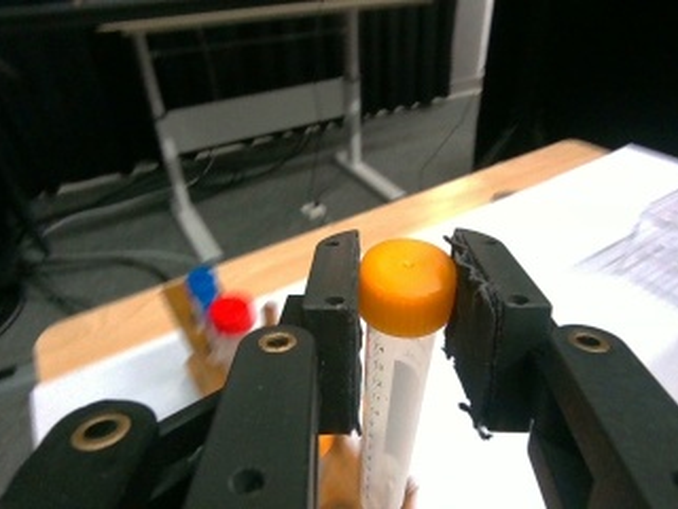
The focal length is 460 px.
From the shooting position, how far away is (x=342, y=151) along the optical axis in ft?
7.078

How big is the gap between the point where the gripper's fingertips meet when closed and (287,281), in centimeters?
37.0

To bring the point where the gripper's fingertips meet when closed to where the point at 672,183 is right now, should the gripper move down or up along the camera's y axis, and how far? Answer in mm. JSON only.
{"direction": "up", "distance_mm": 100}

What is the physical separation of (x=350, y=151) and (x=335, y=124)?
529 millimetres

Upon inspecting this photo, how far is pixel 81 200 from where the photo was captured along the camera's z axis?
6.047 ft

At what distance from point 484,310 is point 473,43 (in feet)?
9.654

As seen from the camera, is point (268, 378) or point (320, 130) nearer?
point (268, 378)

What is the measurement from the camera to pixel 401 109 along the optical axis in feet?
8.327

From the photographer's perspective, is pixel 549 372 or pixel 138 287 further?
pixel 138 287

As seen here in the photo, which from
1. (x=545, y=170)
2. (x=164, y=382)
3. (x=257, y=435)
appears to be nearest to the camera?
(x=257, y=435)

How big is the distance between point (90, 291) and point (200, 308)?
1.322 meters

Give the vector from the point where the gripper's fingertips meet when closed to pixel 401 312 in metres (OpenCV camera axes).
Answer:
(-0.004, 0.005, -0.024)

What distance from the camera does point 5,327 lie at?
1.289 metres

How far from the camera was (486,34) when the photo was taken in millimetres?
2650

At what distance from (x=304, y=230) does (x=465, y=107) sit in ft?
4.960

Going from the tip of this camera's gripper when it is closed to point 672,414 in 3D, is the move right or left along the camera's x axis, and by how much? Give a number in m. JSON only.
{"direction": "right", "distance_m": 0.025}

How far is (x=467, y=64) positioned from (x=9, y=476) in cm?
274.5

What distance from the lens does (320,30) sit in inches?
78.89

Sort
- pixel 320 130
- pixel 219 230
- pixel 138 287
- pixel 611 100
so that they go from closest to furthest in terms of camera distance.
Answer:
pixel 611 100 < pixel 138 287 < pixel 219 230 < pixel 320 130

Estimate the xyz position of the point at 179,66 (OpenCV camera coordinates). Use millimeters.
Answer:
(-601, -708, 1755)

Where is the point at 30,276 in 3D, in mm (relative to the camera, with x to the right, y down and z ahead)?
(-956, 69, 1463)

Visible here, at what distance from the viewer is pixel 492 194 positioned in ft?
2.002

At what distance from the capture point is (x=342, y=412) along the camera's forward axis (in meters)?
0.080

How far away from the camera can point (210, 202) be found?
1.809 metres

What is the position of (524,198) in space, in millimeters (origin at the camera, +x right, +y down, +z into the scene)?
(231, -70, 559)

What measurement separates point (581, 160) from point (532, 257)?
32.0cm

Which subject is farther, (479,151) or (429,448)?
(479,151)
